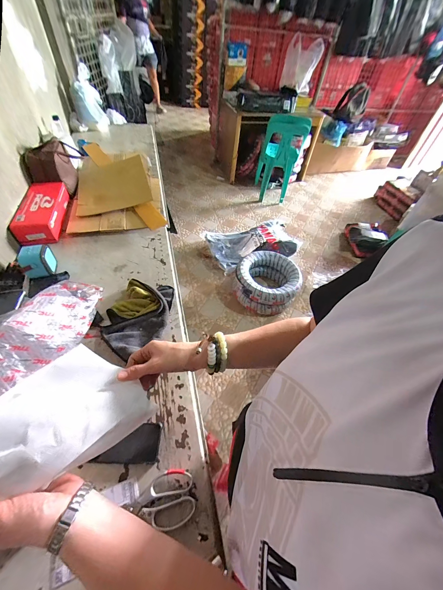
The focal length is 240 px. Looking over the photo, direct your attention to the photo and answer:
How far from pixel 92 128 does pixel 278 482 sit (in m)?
2.138

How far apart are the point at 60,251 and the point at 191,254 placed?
132.0 centimetres

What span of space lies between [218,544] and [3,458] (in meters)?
0.410

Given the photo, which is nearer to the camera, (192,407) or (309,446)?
(309,446)

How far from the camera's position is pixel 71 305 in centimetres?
63.7

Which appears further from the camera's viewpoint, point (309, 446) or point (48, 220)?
point (48, 220)

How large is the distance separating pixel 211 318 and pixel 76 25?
2.284m

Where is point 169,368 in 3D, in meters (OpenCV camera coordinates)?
(-0.080, 0.113, 0.367)

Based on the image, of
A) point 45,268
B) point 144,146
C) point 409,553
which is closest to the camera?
point 409,553

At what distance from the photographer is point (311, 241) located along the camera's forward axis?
8.233 feet

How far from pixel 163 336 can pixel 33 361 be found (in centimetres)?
30.2

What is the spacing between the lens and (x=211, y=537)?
446mm

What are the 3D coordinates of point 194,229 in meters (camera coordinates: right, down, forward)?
(-0.269, -0.660, 2.377)

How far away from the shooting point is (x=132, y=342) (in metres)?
0.654

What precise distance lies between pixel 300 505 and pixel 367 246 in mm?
2637

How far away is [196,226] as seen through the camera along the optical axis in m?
2.411

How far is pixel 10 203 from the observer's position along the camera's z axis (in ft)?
2.813

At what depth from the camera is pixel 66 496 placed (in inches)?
10.43

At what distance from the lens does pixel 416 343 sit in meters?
0.158

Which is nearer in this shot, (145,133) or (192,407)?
(192,407)

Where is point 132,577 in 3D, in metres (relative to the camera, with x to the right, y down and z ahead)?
(-0.086, 0.274, 0.232)

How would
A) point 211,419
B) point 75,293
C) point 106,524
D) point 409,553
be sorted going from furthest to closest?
1. point 211,419
2. point 75,293
3. point 106,524
4. point 409,553

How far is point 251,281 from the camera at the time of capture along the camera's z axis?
166.3 centimetres
